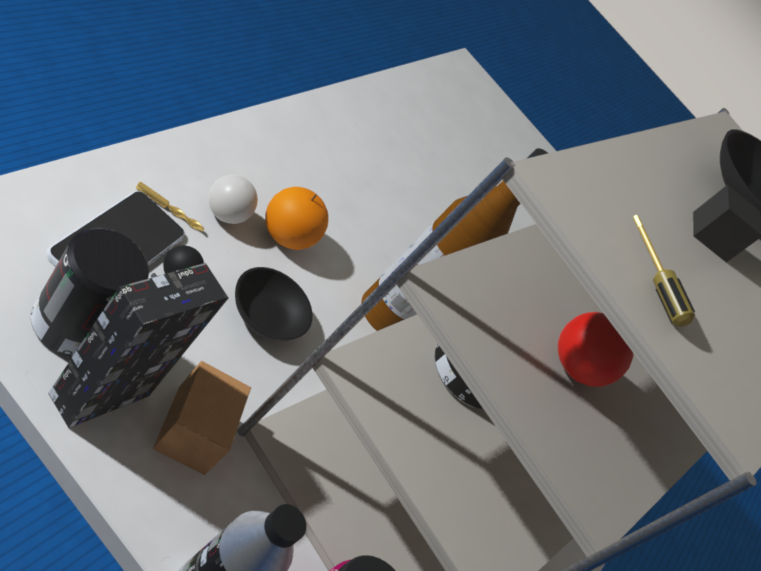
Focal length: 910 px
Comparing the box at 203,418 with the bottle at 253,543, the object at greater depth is the box.
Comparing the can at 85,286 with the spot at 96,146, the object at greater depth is the spot at 96,146.
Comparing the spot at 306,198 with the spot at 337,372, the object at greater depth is the spot at 306,198.
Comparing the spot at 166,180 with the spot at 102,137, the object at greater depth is the spot at 102,137.
